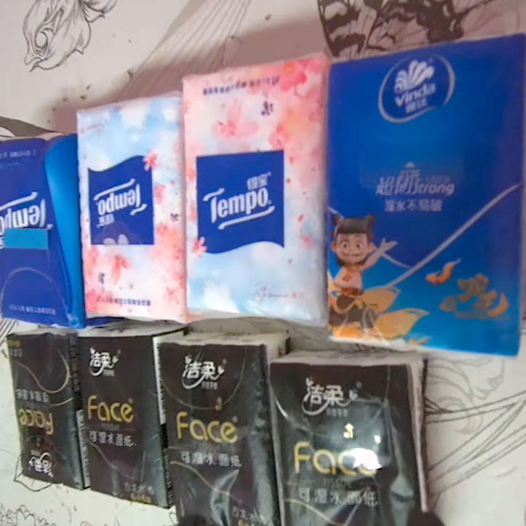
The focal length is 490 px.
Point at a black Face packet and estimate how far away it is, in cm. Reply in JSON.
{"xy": [349, 399], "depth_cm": 14.6}
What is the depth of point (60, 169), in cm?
19.2
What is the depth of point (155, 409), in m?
0.18
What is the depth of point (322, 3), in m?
0.17
